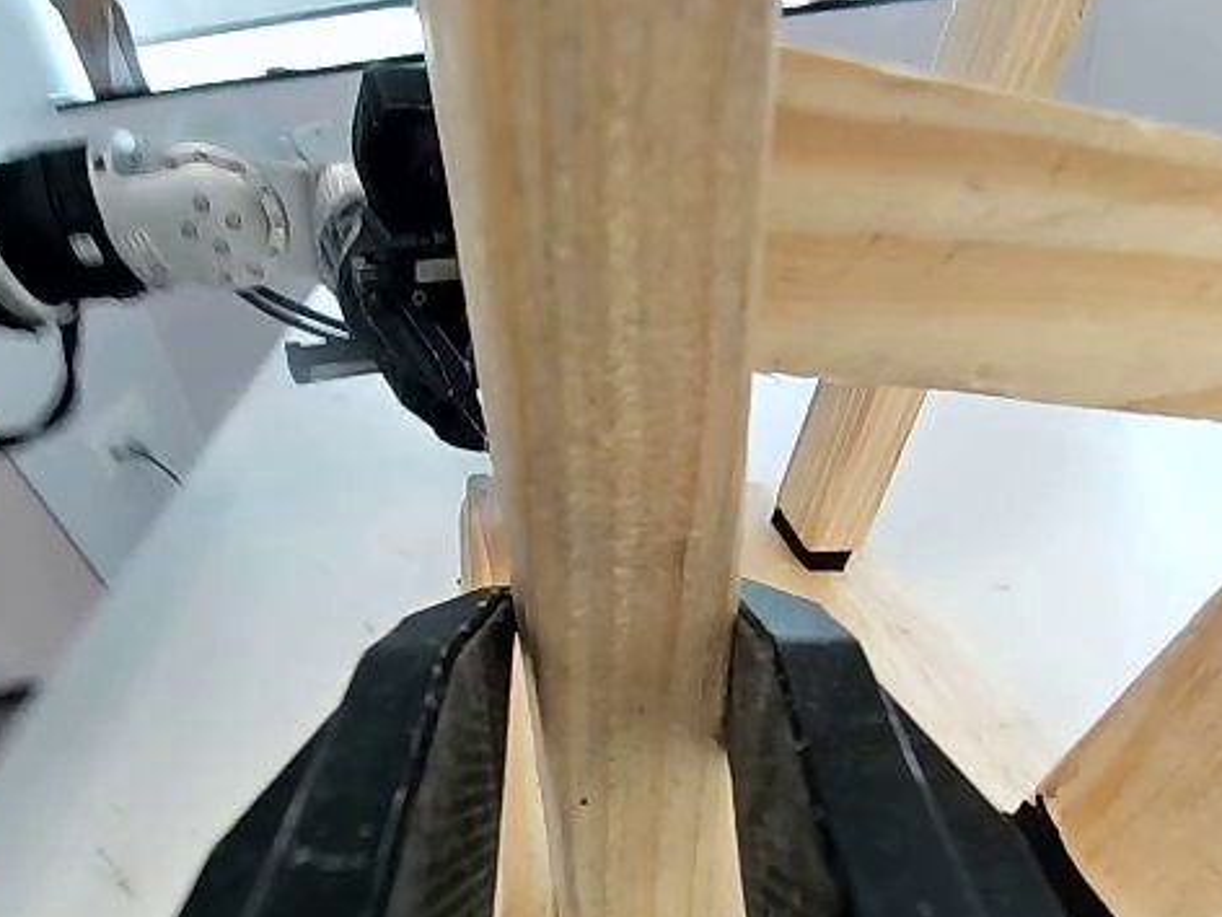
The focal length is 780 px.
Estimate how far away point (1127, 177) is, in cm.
8.8
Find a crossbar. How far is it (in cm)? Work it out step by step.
Pixel: (1052, 247)
Endpoints: (1077, 403), (1114, 117)
Apparent size = sqrt((1114 - 1077)^2 + (403 - 117)^2) = 288 px
True size ≈ 3.2 cm
Depth = focal length * true size / apparent size = 780 * 3.2 / 288 = 8.7 cm
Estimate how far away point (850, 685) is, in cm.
7.3
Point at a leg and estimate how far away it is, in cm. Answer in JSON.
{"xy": [599, 322], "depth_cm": 7.1}
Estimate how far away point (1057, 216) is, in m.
0.088
